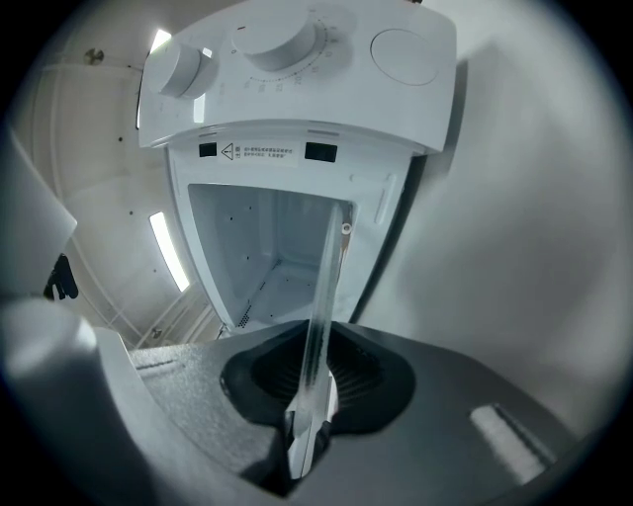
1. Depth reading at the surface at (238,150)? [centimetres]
9.1 cm
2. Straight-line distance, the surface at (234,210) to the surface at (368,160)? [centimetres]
20.7 cm
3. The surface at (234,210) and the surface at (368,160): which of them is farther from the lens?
the surface at (234,210)
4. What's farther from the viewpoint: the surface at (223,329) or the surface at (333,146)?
the surface at (223,329)
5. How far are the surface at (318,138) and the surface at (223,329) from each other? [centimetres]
32.9 cm
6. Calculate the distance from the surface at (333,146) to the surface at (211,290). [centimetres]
24.7 cm
